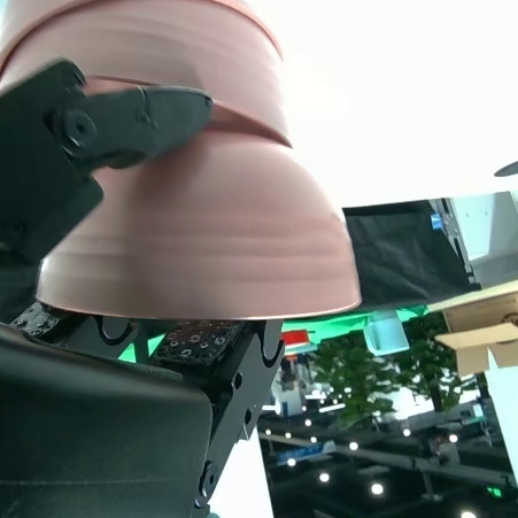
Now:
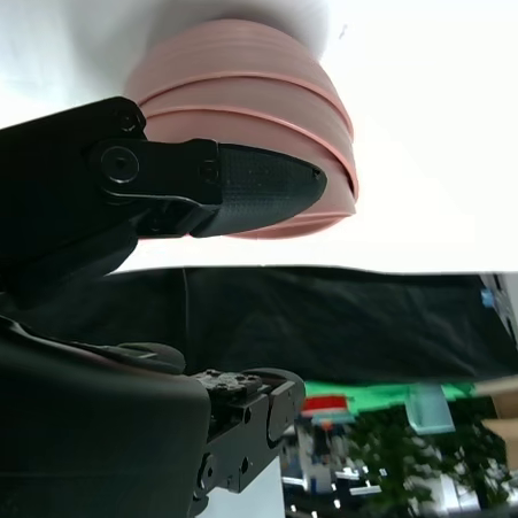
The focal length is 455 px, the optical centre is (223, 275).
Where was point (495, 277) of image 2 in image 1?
[443, 201]
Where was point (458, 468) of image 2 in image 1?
[416, 379]
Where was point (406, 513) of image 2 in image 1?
[370, 424]
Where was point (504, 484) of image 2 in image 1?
[456, 388]
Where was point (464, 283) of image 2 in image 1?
[414, 208]
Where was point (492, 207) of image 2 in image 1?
[438, 134]
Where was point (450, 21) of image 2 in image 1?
out of view
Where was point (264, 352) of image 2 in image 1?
hidden
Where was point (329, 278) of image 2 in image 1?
hidden
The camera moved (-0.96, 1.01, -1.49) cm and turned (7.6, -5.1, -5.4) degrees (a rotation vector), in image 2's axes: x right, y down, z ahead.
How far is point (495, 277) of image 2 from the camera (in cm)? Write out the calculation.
Same point in image 1: (443, 201)
Lens distortion: small
Without the rotation = (443, 201) rotated by (-7.6, 5.1, 5.4) degrees = (496, 284)
Disparity in y = 284 − 277 = 7 px, too small to triangulate
Estimated depth ≈ 97.8 cm
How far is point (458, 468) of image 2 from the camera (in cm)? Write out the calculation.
Same point in image 1: (416, 379)
Lens distortion: small
Without the rotation = (416, 379) rotated by (-7.6, 5.1, 5.4) degrees = (461, 473)
Disparity in y = 473 − 468 = 5 px, too small to triangulate
Estimated depth ≈ 316.4 cm
